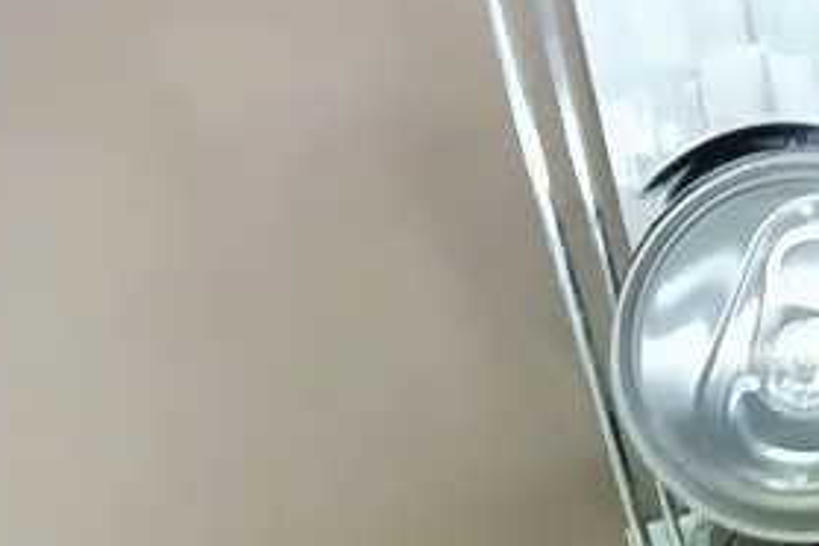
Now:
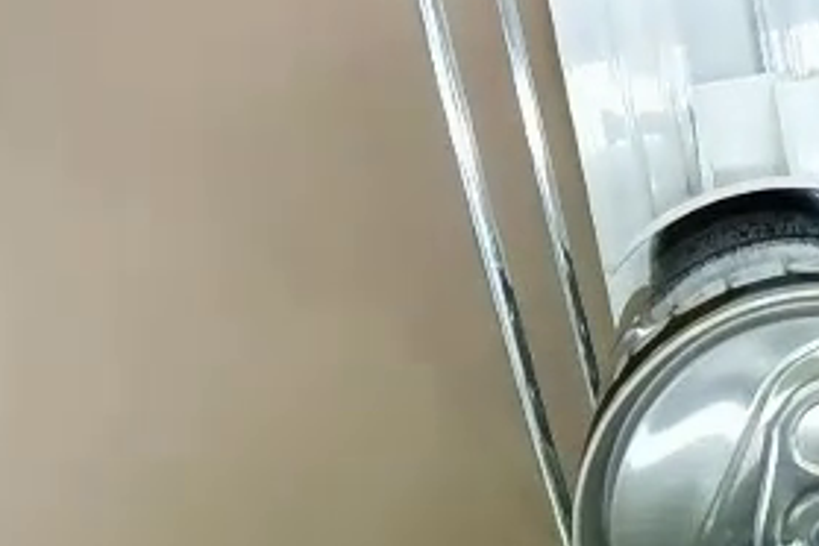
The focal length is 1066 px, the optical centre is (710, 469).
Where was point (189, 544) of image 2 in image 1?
[254, 496]
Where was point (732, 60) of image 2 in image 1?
[729, 44]
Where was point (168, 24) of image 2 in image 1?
[239, 29]
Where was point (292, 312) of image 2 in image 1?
[351, 278]
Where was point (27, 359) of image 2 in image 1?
[106, 331]
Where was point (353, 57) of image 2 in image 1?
[404, 53]
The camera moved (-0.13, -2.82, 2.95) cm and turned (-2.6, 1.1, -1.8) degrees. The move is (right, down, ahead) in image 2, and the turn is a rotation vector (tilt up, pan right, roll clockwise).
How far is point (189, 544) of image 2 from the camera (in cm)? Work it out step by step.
Match in image 1: (254, 496)
Lens distortion: too large to triangulate
Depth ≈ 24.7 cm
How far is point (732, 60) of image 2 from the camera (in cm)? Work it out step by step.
Match in image 1: (729, 44)
Lens distortion: too large to triangulate
Depth ≈ 20.0 cm
